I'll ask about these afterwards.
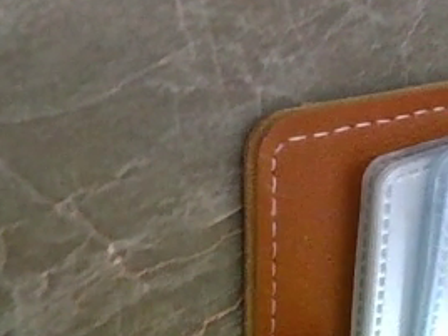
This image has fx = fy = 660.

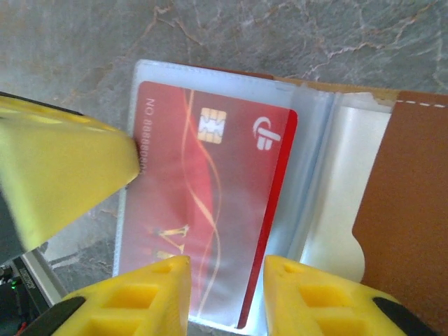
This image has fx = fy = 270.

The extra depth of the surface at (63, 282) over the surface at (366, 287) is 20.0cm.
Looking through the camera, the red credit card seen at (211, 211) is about 9.1cm away.
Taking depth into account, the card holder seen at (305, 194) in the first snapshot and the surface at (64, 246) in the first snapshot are 2.8cm apart.
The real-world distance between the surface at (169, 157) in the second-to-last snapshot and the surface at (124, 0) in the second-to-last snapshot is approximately 1.8cm.
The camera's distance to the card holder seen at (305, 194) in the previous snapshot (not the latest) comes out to 7.8cm.
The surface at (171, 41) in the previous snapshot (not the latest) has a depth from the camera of 6.7cm.
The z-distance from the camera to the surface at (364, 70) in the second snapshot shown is 8.4cm.
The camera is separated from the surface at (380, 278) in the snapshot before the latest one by 8.4cm.
